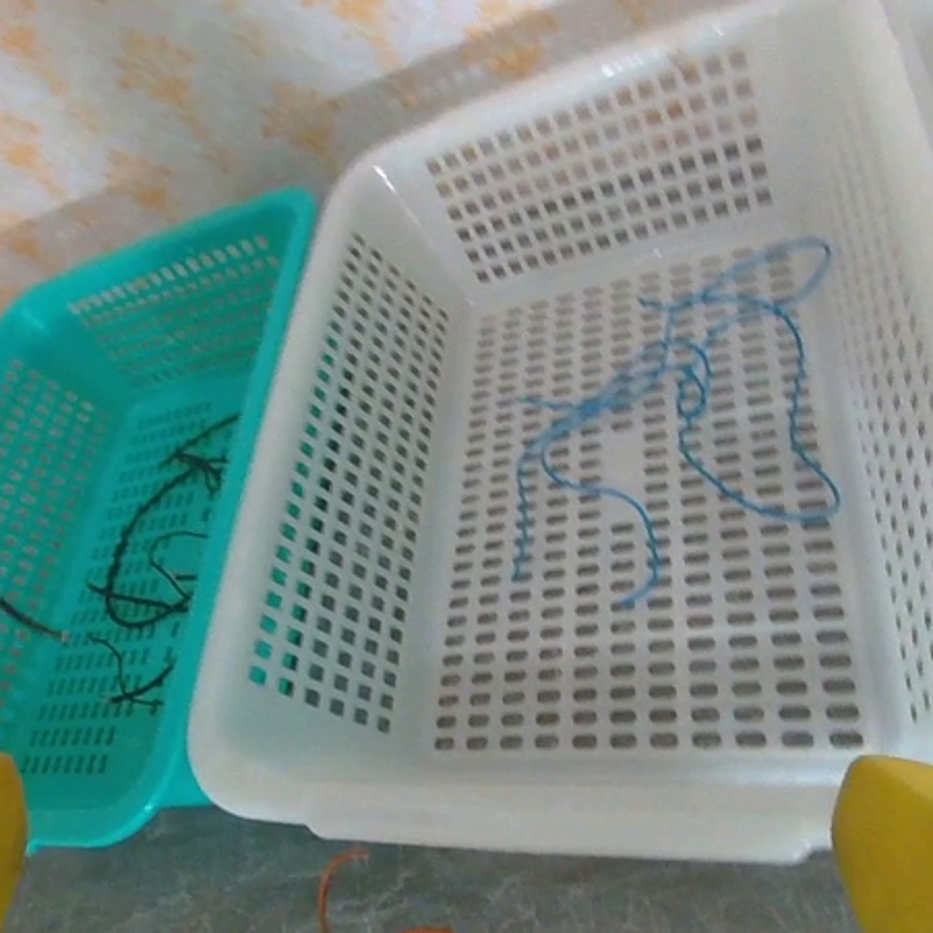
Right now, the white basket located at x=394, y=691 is 10.7 inches from the gripper tips.
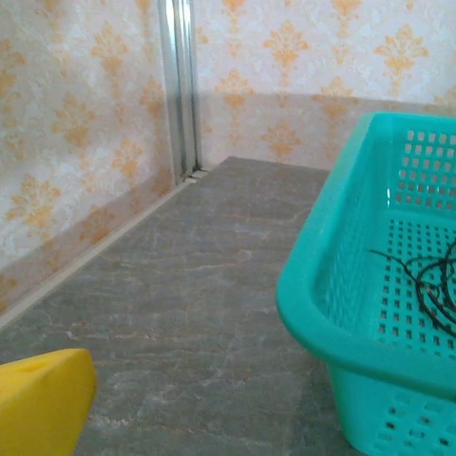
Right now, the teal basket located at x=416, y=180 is 13.7 inches from the gripper tips.
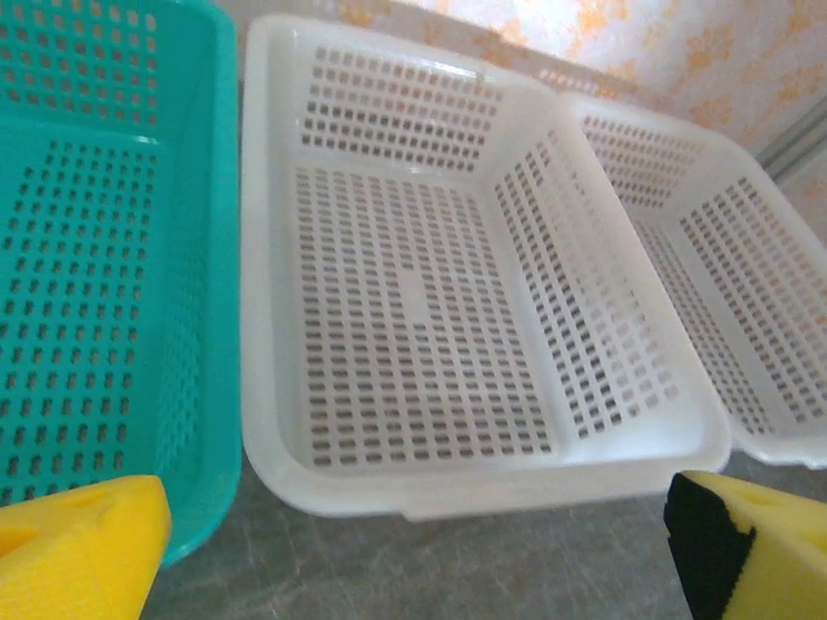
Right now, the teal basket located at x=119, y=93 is 15.1 inches from the gripper tips.
